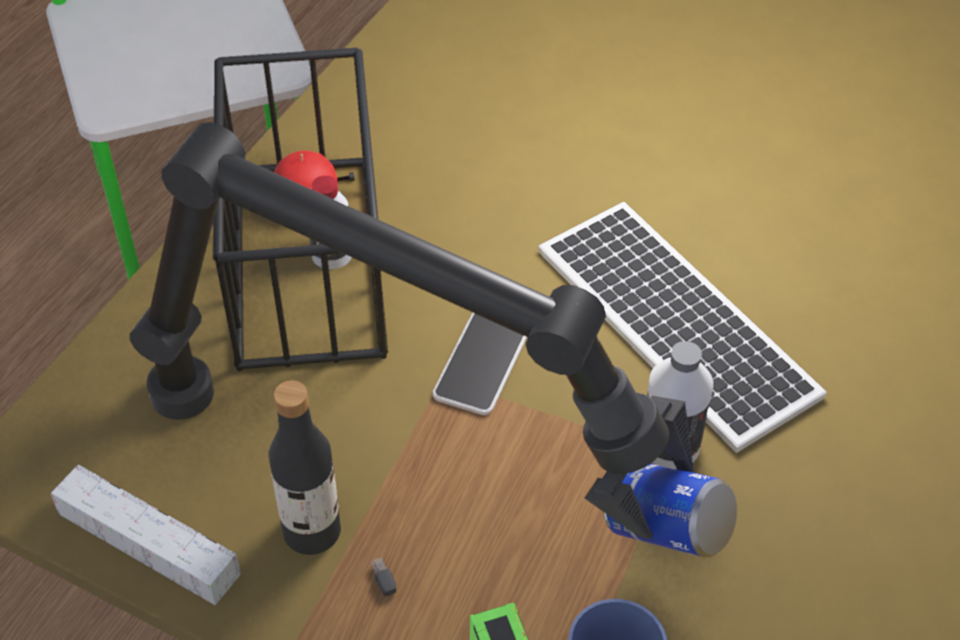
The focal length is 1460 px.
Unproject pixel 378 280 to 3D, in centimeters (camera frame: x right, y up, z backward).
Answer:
(-10.8, 4.2, -155.3)

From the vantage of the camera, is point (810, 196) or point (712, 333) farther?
point (810, 196)

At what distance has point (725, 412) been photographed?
1587mm

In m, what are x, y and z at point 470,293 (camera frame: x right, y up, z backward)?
(-0.008, 0.023, -1.250)

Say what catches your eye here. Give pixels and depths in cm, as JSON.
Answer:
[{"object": "plug", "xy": [383, 577], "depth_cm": 145.7}, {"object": "bottle", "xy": [303, 475], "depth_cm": 138.3}]

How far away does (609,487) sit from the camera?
131.6 cm

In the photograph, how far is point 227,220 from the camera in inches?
63.35

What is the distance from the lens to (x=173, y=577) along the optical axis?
4.795 ft

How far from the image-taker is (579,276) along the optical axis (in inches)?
67.65

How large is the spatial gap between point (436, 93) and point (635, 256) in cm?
39.4

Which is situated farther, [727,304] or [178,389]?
[727,304]

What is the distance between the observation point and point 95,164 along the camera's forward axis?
10.538 ft

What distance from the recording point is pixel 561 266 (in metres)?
1.729

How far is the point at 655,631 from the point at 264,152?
0.845 metres

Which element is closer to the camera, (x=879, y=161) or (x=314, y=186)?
(x=314, y=186)

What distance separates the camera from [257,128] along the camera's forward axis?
3.289 meters

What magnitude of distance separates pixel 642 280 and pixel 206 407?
0.522m

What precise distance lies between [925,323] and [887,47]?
0.499 m
